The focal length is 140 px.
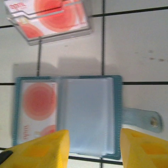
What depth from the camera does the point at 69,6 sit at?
170 mm

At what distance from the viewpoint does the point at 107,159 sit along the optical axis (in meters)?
0.171

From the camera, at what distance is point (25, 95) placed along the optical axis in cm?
20.8

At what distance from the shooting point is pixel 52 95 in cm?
19.5

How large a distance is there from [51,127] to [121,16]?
0.182m

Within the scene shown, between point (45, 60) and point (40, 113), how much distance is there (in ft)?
0.262

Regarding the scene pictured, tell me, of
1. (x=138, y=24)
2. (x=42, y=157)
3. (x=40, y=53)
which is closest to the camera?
(x=42, y=157)

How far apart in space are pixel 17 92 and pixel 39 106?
46 millimetres

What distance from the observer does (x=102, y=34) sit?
19.5 centimetres

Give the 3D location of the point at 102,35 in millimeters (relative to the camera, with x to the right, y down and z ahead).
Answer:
(26, -69, 195)

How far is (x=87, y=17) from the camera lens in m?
0.184

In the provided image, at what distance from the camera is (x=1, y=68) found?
0.236 metres

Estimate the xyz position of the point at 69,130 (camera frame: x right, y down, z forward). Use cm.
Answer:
(-1.9, 6.1, 18.2)

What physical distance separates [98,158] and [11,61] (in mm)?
200

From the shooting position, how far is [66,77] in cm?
20.3

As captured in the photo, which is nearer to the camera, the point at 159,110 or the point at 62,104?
the point at 159,110

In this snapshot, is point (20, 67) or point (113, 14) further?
point (20, 67)
